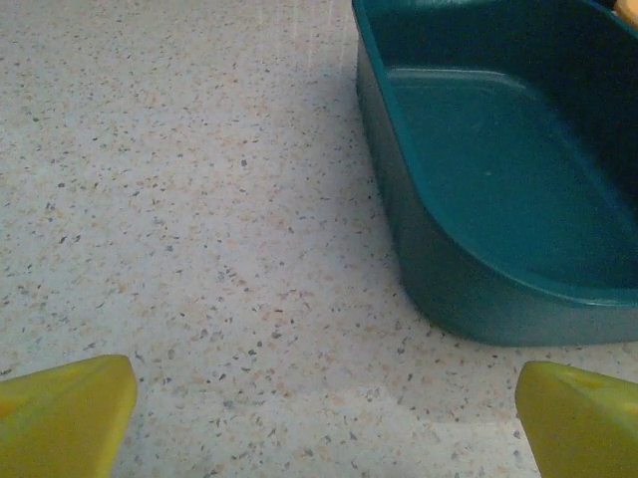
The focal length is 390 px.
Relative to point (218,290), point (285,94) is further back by 99 millimetres.
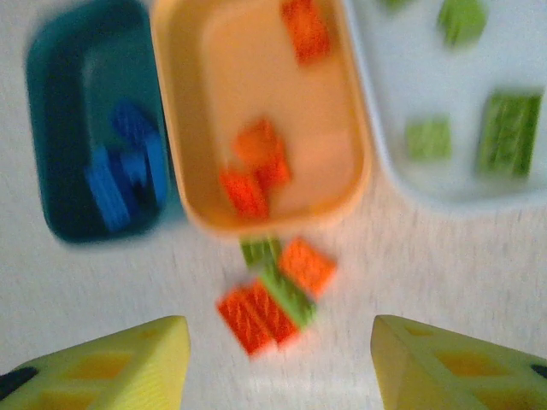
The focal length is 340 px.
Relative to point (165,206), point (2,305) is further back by 179 millimetres.
